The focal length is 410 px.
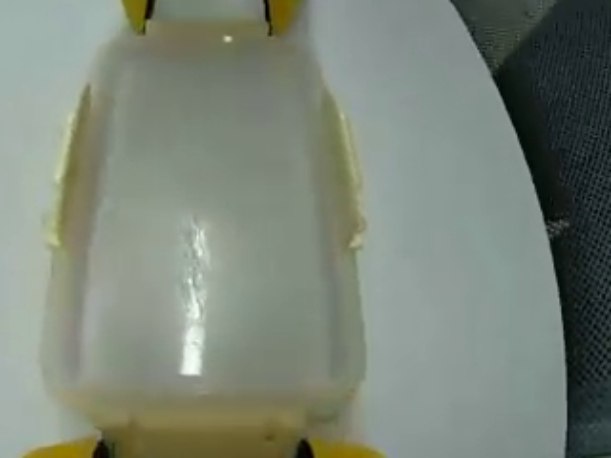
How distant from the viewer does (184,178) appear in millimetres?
153

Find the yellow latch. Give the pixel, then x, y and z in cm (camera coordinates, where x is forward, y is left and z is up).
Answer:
(201, 445), at (11.5, 3.1, -7.0)

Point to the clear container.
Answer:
(205, 249)

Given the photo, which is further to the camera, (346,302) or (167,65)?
(167,65)

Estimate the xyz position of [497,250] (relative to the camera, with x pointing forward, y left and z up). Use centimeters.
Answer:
(17.4, -9.1, -0.9)

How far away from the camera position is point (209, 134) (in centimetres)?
16.5

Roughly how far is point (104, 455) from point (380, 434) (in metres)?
0.09

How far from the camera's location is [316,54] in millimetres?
202

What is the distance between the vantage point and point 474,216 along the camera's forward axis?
179 millimetres

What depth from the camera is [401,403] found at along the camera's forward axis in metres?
0.14

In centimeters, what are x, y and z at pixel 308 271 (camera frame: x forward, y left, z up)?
(14.8, -0.1, -1.6)

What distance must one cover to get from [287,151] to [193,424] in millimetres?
113

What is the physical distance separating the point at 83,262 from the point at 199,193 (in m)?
0.05

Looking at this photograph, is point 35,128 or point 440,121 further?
point 440,121

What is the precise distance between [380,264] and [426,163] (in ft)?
0.20

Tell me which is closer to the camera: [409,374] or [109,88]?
[409,374]

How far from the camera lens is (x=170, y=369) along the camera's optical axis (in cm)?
12.3

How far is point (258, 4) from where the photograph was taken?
0.21 metres

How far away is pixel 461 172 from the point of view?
0.619 feet
